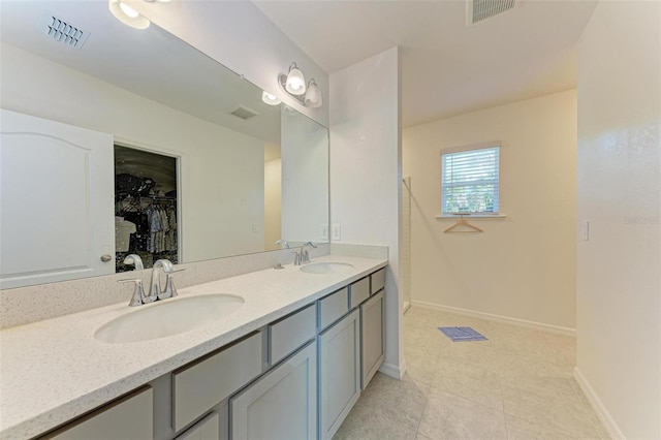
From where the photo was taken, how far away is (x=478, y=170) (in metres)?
2.88

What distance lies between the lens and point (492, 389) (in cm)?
168

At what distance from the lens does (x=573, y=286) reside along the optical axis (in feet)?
7.96

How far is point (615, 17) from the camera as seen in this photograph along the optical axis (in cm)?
132

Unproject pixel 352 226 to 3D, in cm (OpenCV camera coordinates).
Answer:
(19, 6, 205)

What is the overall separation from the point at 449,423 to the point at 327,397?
80cm

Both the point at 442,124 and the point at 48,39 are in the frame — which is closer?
the point at 48,39

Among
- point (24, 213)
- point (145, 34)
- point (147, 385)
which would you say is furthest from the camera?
point (145, 34)

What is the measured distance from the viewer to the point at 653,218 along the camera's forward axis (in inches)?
41.6

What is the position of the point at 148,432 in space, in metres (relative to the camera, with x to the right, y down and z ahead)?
(-0.42, 0.49, 0.57)

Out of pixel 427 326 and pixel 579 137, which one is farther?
pixel 427 326

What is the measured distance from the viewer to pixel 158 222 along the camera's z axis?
1.11 m

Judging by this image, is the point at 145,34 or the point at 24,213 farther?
the point at 145,34

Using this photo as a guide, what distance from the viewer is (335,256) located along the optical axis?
2.07 m

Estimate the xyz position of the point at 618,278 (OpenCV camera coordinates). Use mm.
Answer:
(1534, 311, 1303)

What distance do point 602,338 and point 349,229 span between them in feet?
5.58

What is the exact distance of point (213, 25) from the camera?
4.32 feet

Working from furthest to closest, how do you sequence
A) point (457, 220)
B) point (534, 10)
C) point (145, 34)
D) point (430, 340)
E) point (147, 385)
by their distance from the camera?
point (457, 220), point (430, 340), point (534, 10), point (145, 34), point (147, 385)

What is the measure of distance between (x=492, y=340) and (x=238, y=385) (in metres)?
2.56

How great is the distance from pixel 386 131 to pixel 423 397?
6.19 ft

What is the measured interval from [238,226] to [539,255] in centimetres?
300

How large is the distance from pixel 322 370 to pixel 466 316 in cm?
251

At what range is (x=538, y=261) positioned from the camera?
8.48ft
